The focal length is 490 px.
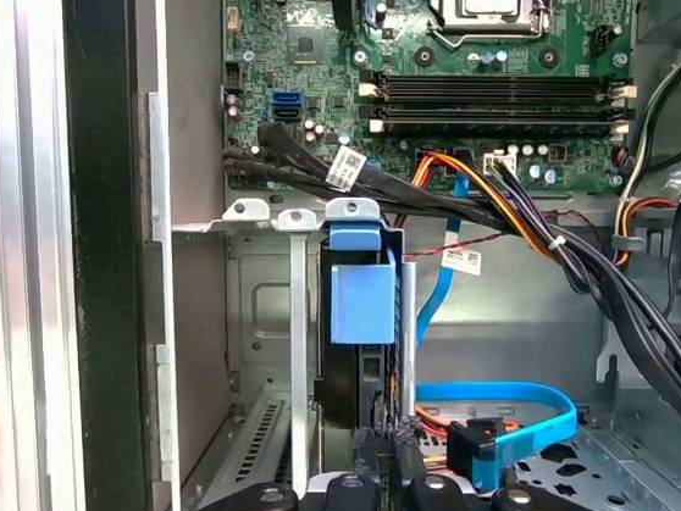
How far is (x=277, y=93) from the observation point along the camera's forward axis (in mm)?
286

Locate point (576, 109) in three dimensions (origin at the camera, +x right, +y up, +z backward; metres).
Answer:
(0.140, 0.087, -0.282)

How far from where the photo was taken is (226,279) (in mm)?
314

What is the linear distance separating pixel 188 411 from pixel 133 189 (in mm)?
127

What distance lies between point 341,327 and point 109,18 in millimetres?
114

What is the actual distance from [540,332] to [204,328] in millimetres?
213

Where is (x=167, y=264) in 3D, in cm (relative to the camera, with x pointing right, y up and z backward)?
(-5.3, -0.3, -14.9)

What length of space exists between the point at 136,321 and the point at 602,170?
275 mm

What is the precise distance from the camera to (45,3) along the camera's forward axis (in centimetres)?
31.0

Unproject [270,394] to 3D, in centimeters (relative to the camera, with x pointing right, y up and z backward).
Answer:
(-4.6, -9.1, -31.7)

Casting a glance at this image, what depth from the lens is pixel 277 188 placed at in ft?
0.980

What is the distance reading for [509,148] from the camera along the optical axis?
0.281m

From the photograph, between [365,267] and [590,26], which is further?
[590,26]

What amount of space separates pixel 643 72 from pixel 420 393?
24.5cm

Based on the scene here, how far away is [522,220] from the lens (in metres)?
0.239

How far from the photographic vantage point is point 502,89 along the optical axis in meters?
0.282

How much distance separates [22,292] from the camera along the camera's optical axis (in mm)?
324

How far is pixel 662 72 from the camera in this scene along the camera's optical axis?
0.293 m

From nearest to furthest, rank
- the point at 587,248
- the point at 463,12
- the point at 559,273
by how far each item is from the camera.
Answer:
the point at 587,248 < the point at 463,12 < the point at 559,273

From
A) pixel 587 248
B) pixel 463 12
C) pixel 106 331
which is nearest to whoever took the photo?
pixel 106 331

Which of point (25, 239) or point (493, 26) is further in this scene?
point (25, 239)

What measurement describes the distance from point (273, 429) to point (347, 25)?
0.222 meters

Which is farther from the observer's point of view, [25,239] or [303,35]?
[25,239]
